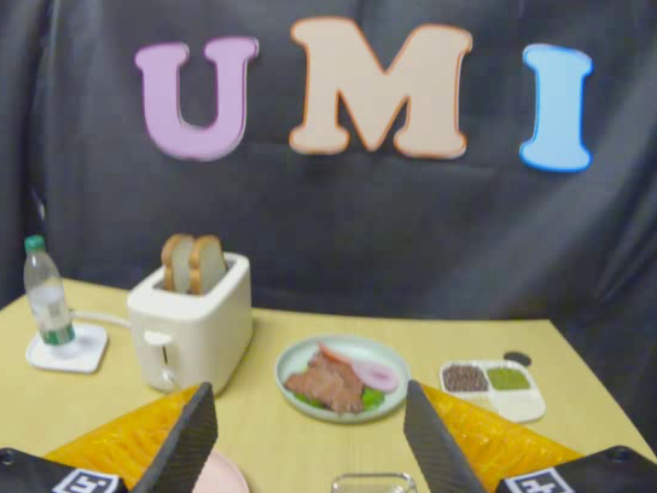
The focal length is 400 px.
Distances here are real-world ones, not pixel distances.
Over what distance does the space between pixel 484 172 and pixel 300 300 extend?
1.723 ft

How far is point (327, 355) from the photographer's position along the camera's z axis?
0.612 meters

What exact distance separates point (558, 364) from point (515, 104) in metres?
0.583

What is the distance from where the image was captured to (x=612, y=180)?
679 millimetres

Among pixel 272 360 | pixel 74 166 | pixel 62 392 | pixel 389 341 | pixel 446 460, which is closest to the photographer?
pixel 446 460

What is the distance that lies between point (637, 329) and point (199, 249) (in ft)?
3.134

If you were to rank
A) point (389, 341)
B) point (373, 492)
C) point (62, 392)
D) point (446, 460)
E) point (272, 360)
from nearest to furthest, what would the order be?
1. point (446, 460)
2. point (373, 492)
3. point (62, 392)
4. point (272, 360)
5. point (389, 341)

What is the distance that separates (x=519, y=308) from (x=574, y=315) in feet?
0.512

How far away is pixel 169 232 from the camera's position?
893mm

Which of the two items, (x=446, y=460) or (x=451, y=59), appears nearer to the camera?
(x=446, y=460)

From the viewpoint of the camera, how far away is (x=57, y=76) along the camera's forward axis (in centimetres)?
75.8

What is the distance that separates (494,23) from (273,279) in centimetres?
81.3

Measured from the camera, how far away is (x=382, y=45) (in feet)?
2.253

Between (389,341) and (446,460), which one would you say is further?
(389,341)

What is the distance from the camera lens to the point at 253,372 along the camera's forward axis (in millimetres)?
597

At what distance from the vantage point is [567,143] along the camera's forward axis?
69.2cm

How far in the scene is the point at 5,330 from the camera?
568 millimetres

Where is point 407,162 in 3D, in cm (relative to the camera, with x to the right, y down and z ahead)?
(15.9, -19.2, 76.4)

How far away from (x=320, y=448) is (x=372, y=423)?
89 mm

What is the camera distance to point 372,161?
30.47 inches

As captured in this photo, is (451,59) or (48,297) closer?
(48,297)

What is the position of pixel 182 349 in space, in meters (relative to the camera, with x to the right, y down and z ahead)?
(-0.189, 0.156, 0.477)

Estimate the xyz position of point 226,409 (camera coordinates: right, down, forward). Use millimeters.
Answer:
(-144, 265, 506)
